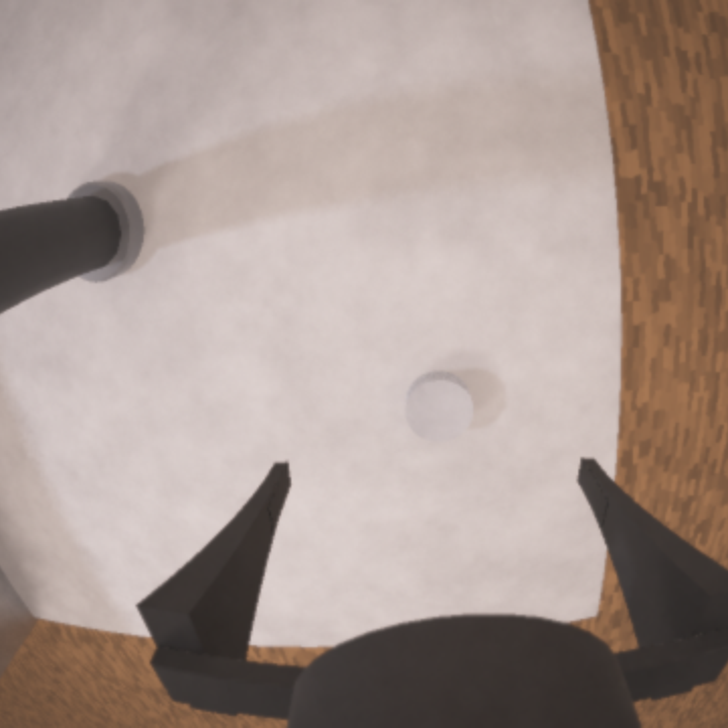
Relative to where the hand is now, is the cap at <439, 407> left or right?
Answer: right
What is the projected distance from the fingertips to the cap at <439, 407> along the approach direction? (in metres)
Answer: 0.216 metres
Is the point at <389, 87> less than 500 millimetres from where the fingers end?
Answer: yes
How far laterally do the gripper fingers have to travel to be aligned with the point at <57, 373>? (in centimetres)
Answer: 37.5 centimetres to the left
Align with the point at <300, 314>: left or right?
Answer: left
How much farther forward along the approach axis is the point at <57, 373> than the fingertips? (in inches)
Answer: 9.5 inches
